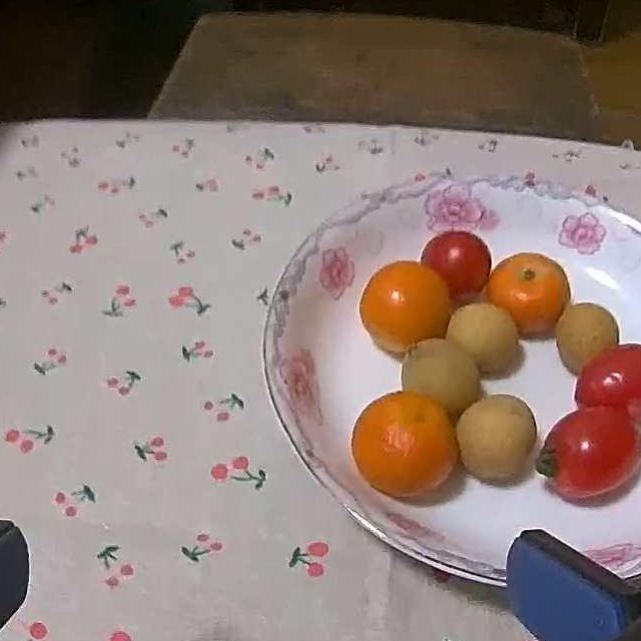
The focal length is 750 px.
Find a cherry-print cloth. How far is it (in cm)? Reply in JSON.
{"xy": [50, 362], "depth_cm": 30.0}
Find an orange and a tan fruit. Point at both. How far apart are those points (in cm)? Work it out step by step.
Orange: pixel (404, 439), depth ≈ 23.2 cm
Tan fruit: pixel (499, 426), depth ≈ 23.8 cm
Gap in the image plane ≈ 3.3 cm
Depth gap = 23.8 - 23.2 = 0.6 cm
Distance = sqrt(gap in the image plane^2 + depth gap^2) = sqrt(3.3^2 + 0.6^2) = 3.4 cm
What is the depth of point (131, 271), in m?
0.333
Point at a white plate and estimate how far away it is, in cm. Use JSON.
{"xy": [326, 371], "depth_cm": 27.4}
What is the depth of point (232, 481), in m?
0.263
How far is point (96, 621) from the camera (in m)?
0.231
